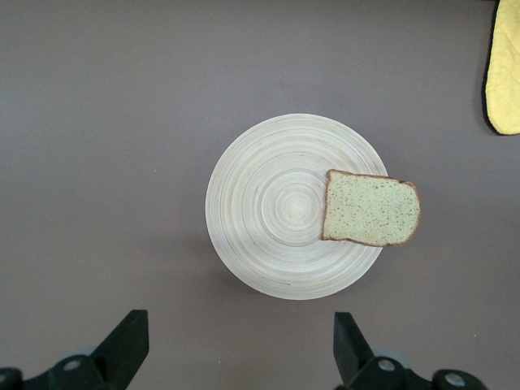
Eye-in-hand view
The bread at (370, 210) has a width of 13.8 cm.
